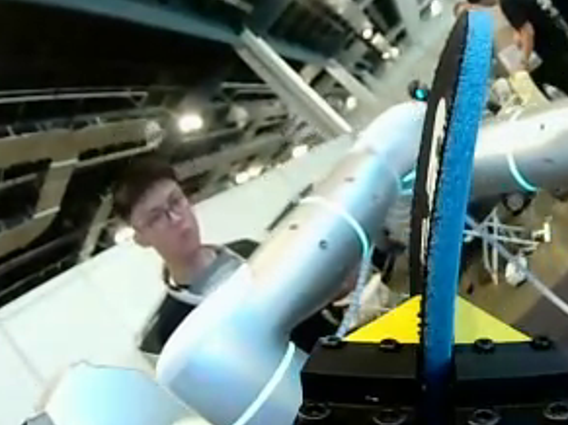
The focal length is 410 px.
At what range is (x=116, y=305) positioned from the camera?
3321mm

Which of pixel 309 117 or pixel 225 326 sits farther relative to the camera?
pixel 309 117

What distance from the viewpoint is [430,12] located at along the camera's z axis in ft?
21.232

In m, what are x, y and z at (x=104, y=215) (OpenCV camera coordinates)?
(-2.796, 0.144, 5.891)

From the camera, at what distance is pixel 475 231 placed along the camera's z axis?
257.0 centimetres

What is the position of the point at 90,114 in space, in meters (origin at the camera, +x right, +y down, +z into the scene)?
(-2.902, -1.213, 5.394)

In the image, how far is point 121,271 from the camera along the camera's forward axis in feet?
11.861

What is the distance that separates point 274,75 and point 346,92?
64.79 inches

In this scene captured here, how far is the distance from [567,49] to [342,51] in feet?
18.091

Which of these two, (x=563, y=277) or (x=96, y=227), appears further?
(x=96, y=227)

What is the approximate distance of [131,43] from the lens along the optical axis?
4961 millimetres

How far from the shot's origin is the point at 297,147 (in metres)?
7.458

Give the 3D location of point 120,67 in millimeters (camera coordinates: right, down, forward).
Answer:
(-2407, -1799, 5158)

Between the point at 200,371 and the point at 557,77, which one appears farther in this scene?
the point at 557,77

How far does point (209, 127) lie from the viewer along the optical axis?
7.038 metres

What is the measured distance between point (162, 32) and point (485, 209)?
15.599ft

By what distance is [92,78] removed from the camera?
492.0 centimetres

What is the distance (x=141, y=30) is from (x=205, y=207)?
2424 mm

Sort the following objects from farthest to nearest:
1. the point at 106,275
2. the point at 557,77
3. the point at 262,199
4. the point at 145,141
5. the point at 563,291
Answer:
the point at 145,141 > the point at 262,199 > the point at 106,275 > the point at 557,77 > the point at 563,291

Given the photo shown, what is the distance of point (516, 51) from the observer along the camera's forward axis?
2.333m

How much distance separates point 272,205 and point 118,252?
2470 mm

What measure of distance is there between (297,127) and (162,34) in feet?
10.394

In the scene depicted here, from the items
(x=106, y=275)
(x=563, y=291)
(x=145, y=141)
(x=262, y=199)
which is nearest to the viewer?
(x=563, y=291)
